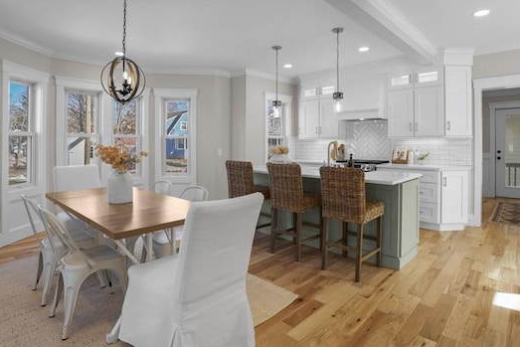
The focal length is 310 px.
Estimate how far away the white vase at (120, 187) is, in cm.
276.0
